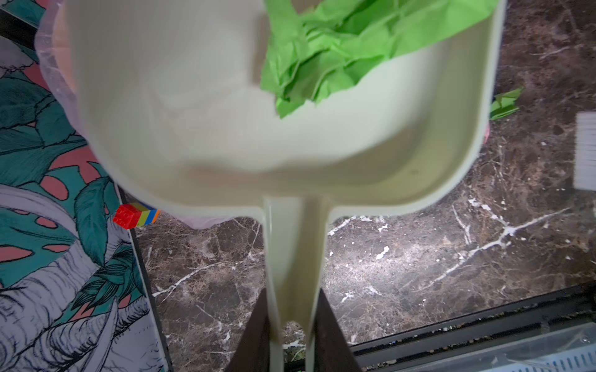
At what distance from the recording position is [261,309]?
77 mm

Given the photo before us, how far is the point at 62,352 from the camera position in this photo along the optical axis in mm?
330

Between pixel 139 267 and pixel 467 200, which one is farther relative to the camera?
pixel 139 267

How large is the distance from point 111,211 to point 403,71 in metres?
0.614

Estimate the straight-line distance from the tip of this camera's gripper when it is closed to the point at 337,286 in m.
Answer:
0.346

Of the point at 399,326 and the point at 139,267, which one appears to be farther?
the point at 139,267

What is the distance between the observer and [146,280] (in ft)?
1.503

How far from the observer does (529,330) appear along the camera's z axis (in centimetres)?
36.1

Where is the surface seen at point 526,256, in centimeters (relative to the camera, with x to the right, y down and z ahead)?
(40.6, 12.4, 36.2)

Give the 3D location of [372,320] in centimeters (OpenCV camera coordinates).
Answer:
(15.1, 24.6, 39.1)

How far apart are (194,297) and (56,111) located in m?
0.459

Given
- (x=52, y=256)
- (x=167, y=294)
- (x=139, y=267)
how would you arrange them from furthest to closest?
(x=139, y=267) → (x=167, y=294) → (x=52, y=256)

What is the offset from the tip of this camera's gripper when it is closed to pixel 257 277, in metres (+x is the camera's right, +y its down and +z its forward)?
(-0.069, 0.132, 0.323)

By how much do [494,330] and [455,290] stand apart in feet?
0.286

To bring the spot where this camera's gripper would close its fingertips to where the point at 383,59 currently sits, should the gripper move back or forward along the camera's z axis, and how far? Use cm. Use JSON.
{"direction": "back", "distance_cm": 2.2}

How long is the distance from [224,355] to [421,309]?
0.391m

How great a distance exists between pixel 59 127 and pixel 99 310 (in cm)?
35.1

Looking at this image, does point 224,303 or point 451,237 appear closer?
point 451,237

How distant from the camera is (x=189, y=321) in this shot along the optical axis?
1.422 ft

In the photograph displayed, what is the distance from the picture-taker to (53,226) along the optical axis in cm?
36.8

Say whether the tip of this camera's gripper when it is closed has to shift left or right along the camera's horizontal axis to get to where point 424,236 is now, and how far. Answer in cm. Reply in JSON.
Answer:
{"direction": "right", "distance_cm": 24.2}

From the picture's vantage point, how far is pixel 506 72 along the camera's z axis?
367 millimetres

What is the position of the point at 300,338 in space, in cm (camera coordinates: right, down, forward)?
(1.6, 28.9, 40.5)

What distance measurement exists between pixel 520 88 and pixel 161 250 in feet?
2.418

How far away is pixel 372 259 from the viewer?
1.285 feet

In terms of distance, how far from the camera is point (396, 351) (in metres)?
0.385

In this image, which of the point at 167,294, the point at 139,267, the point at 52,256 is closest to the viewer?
the point at 52,256
